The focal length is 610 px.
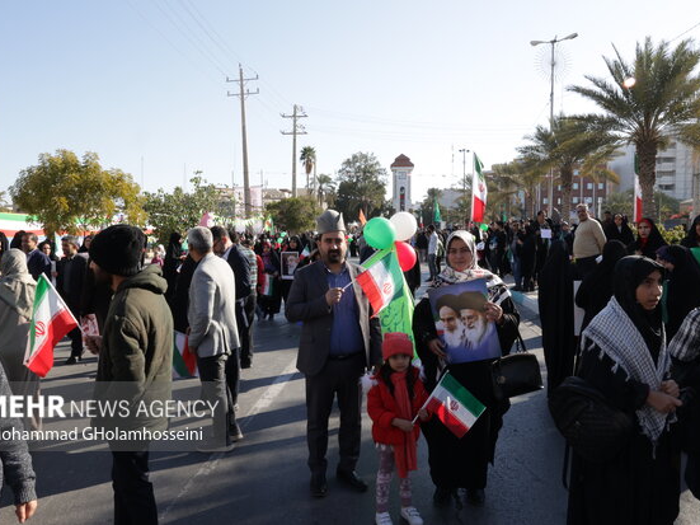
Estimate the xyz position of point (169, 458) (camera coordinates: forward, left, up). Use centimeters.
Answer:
(503, 150, -162)

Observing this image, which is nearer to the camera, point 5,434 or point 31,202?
point 5,434

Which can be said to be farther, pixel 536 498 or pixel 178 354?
pixel 178 354

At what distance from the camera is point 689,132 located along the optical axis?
18757mm

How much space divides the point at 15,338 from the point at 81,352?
169 inches

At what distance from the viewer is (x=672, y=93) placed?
1827cm

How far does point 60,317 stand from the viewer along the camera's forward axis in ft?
17.7

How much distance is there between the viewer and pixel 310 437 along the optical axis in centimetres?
428

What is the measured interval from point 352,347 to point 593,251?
3.32m

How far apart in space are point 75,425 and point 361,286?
3.50 metres

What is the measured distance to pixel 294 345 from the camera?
9999 mm

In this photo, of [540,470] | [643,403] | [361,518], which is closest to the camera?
[643,403]

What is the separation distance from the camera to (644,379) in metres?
2.83

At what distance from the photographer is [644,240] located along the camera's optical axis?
8.61 meters

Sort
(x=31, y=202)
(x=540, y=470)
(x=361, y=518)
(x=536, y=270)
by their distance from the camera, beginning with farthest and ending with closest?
(x=31, y=202), (x=536, y=270), (x=540, y=470), (x=361, y=518)

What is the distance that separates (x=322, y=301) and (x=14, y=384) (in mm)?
2981

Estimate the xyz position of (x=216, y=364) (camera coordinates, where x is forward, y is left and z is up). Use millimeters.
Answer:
(5127, 1127, -858)

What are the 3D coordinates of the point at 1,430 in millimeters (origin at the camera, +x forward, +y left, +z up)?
(2348, 1356, -653)

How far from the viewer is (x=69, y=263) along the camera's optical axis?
8965 mm

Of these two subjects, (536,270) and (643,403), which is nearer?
(643,403)

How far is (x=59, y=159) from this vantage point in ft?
70.8

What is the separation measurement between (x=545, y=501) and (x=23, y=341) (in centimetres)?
440

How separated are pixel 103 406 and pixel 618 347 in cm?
254
